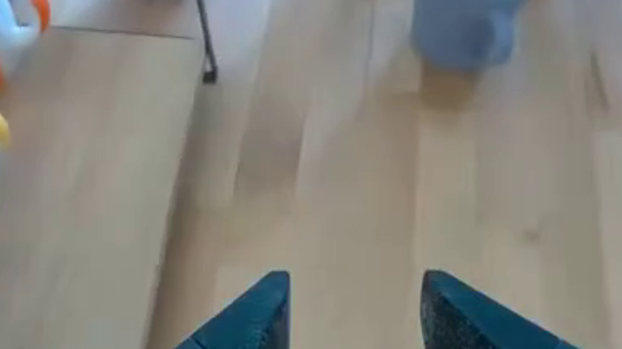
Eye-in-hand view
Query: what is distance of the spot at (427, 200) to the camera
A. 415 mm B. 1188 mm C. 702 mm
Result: A. 415 mm
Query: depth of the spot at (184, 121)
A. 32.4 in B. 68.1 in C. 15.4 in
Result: C. 15.4 in
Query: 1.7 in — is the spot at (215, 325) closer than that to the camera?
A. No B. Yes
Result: A. No
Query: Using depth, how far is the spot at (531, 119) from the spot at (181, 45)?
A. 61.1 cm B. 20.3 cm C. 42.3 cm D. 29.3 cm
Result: D. 29.3 cm
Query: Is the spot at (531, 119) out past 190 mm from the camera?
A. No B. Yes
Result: B. Yes
